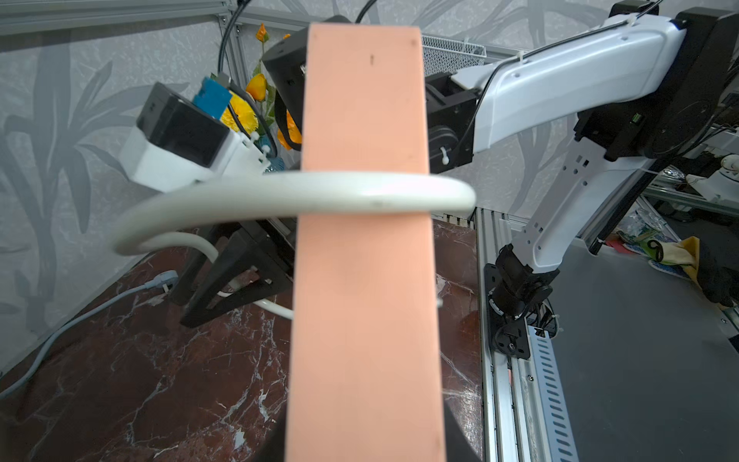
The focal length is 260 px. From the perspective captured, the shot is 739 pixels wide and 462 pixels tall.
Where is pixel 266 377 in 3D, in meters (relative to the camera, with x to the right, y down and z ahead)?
(-0.163, 0.222, 0.416)

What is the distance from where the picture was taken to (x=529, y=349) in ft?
1.586

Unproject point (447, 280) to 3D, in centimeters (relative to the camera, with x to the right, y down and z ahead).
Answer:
(17.9, 10.7, 58.4)

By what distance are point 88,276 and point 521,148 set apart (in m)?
0.975

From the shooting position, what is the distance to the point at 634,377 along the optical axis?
0.464 m

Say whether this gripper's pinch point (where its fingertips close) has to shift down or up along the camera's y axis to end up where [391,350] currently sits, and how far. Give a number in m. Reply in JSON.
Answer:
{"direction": "up", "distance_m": 0.027}

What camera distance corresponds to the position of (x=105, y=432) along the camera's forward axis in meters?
0.350

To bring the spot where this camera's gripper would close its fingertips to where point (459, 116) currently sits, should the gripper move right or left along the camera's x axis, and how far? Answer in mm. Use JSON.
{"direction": "right", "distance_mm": 75}

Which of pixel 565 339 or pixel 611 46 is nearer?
pixel 611 46

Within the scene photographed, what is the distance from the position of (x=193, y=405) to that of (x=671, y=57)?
0.665m

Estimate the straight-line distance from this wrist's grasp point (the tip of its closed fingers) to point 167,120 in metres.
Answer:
0.141

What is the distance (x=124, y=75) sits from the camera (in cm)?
48.5

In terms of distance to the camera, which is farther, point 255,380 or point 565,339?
point 565,339

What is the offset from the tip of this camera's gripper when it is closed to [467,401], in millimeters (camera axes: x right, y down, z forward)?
(160, 209, 322)

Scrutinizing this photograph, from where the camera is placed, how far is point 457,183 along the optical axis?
60 mm

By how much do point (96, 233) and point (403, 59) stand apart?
0.680 metres

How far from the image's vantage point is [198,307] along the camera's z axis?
18.6 centimetres

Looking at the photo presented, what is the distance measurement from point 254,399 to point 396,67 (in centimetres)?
46.7

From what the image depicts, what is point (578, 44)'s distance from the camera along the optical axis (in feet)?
0.754

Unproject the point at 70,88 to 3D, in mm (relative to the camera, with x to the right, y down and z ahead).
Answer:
(-482, -214, 418)

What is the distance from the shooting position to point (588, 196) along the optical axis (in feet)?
1.087

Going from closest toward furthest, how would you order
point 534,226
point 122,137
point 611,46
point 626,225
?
point 611,46, point 534,226, point 122,137, point 626,225

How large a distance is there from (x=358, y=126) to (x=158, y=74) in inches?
27.84

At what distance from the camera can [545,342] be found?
49.7 centimetres

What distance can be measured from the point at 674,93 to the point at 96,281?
0.881m

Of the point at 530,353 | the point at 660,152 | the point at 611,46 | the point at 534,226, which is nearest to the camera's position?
the point at 611,46

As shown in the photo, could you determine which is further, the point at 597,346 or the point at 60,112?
the point at 597,346
